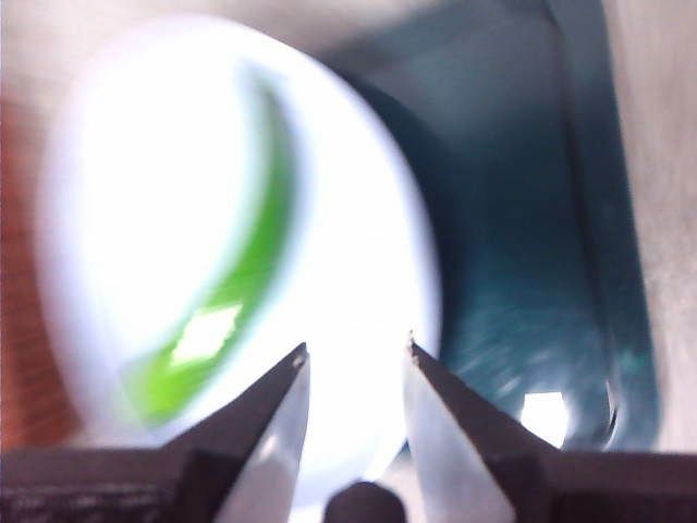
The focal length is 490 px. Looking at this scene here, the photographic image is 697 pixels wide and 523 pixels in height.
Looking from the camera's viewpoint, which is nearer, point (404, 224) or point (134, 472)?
point (134, 472)

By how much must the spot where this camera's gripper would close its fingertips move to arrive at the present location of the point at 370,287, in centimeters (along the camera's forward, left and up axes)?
(6.4, -0.4, 1.9)

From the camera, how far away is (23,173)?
0.31m

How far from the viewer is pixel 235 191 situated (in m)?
0.22

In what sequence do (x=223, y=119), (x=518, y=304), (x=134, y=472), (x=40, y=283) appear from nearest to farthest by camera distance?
(x=134, y=472) < (x=518, y=304) < (x=223, y=119) < (x=40, y=283)

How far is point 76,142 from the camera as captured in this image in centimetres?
25.3

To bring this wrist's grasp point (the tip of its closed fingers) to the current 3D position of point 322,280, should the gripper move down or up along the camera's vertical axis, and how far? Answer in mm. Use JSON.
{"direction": "up", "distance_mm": 21}

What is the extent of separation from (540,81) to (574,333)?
8.0 cm

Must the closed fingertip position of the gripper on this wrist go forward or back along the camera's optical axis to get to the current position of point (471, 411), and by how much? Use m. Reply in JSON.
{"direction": "back", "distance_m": 0.030}

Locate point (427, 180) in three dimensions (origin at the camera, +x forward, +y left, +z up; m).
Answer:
(0.176, -0.025, 0.029)

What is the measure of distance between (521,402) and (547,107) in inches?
3.82

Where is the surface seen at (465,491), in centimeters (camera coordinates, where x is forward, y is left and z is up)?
(8.4, -1.9, -4.0)

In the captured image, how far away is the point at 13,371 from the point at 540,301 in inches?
10.89

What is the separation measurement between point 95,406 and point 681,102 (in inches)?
13.13

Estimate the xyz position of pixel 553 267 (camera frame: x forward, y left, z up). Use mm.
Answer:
(157, -63, -2)

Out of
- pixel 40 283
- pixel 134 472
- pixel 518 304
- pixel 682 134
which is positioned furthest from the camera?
pixel 40 283

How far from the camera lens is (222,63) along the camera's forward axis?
199 mm

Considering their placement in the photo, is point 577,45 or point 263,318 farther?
point 263,318

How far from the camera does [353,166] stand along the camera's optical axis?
7.34 inches

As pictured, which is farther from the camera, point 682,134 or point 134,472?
point 682,134

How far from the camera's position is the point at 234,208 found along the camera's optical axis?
0.22 m

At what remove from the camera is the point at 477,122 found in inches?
6.45

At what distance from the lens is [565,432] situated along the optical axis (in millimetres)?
161

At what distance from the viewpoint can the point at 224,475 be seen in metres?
0.07

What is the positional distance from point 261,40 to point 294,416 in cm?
13.4

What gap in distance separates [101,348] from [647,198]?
274mm

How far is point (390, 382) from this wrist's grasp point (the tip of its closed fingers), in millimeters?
65
